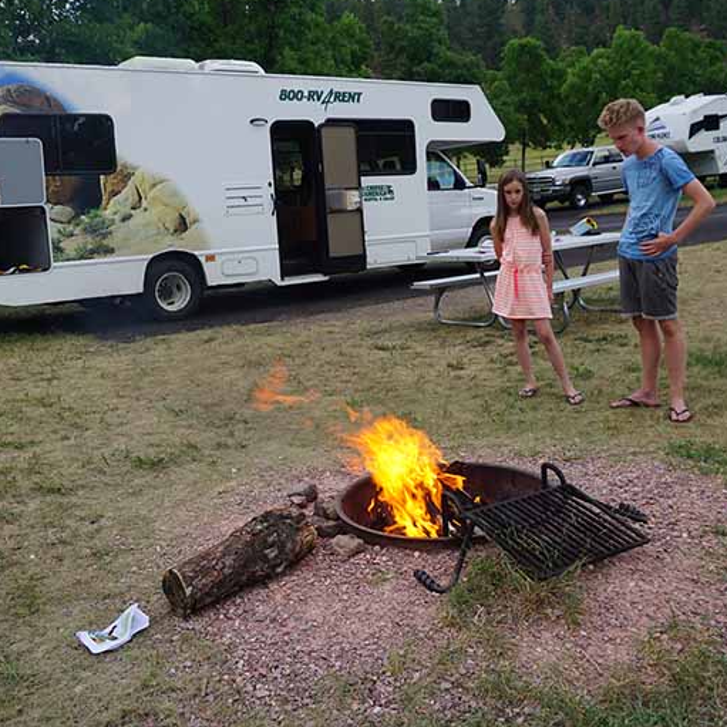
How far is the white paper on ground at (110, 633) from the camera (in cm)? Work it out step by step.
Opposite edges: (83, 647), (147, 614)
Actual size ≈ 26.2 cm
Apparent size = √((147 - 83)² + (647 - 614)²) = 72 px
Focal length ≈ 830 px
Depth = focal length × actual size / apparent size = 830 × 26.2 / 72 = 302.0 cm
